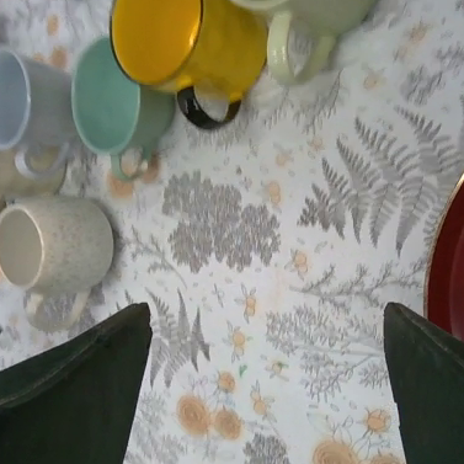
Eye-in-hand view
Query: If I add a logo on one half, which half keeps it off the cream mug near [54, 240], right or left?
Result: Right
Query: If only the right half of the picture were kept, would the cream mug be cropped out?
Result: Yes
